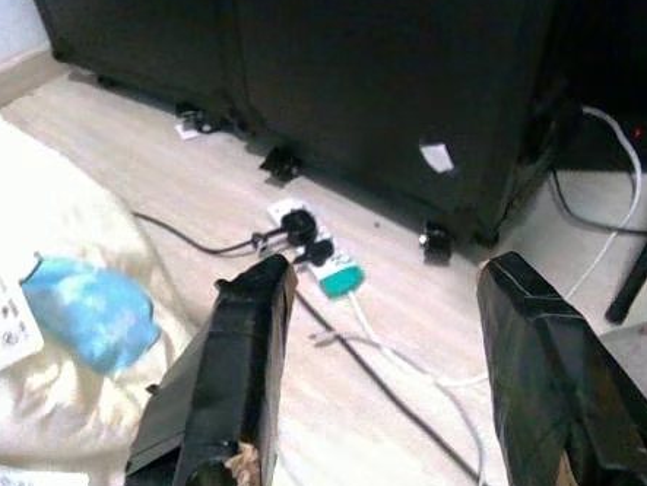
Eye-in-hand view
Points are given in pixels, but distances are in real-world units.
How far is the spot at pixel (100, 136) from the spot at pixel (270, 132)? Approximately 35.2 cm.
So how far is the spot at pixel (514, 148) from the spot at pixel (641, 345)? Around 29.5 cm, point to point.
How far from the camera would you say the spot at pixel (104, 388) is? Maybe 32.4 cm.
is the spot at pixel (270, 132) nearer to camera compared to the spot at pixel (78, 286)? no
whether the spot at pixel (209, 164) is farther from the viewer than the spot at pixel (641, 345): yes
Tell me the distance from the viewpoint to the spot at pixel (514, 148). 67.1 cm.
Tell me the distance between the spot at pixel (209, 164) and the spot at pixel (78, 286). It's about 71.4 cm.
